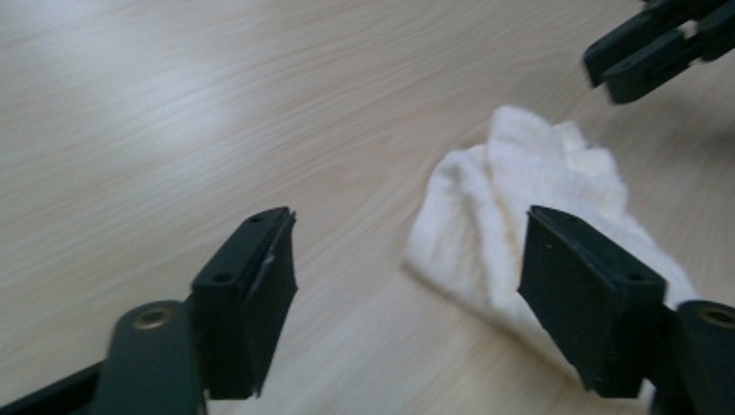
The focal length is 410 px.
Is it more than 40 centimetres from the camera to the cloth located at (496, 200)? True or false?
false
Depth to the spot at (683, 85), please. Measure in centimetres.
about 33 centimetres
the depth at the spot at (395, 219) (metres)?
about 0.21 metres
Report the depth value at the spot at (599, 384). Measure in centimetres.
about 7 centimetres
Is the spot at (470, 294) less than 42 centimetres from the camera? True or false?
true
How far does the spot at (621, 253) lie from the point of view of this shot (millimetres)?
about 76 millimetres
